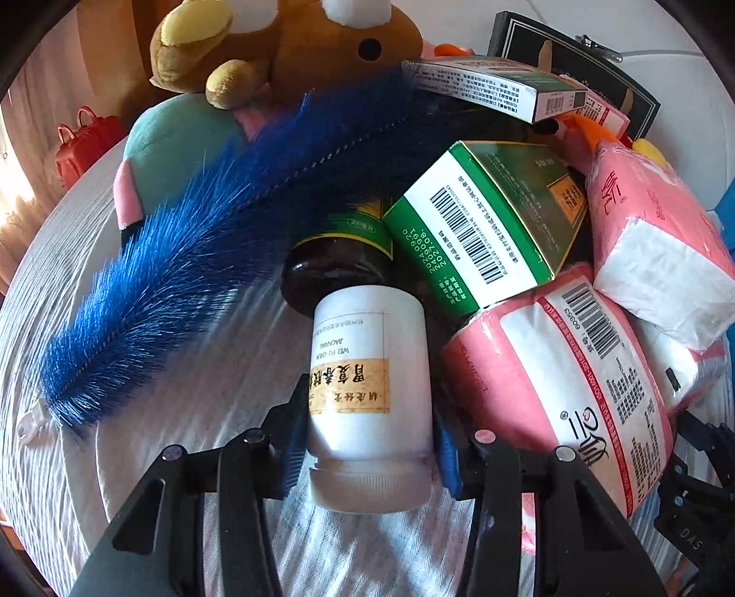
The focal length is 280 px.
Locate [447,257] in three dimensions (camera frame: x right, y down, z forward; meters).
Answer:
(0.030, -0.020, 0.100)

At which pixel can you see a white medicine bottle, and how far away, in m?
(370,372), 0.086 m

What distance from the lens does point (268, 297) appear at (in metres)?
0.144

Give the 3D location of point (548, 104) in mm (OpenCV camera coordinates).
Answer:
(94, -106, 92)

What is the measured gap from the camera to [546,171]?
0.110 m

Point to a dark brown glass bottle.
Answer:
(340, 256)

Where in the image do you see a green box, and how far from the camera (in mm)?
(486, 220), 81 mm

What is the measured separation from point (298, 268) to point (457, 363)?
0.071 meters

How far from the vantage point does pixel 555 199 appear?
0.098m

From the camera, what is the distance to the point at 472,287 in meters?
0.097

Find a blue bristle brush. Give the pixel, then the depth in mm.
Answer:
(193, 256), 100 mm

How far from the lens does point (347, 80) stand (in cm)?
11.2

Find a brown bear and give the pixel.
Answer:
(285,41)

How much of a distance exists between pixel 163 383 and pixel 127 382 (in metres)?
0.026

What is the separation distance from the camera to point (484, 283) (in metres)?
0.093

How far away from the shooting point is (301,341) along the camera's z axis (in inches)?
5.27

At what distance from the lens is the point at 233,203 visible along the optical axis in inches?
3.84

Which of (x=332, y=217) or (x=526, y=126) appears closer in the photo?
(x=332, y=217)

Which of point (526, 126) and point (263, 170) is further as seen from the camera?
point (526, 126)

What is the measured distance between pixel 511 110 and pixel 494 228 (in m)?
0.076

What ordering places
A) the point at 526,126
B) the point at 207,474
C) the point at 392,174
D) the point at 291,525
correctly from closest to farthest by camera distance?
1. the point at 207,474
2. the point at 291,525
3. the point at 392,174
4. the point at 526,126

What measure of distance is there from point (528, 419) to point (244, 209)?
0.128 m
